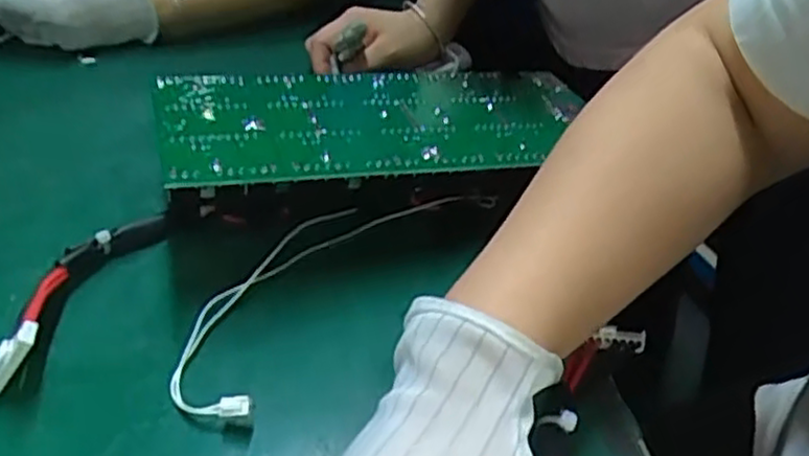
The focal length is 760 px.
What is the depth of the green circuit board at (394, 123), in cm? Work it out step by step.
Opposite edges: (154, 120), (575, 117)
Actual span: about 26.3 cm
Span in pixels = sqrt((575 - 154)^2 + (120 - 117)^2) = 421 px
Distance from the camera = focal length * actual span / span in pixels = 760 * 26.3 / 421 = 47.5 cm
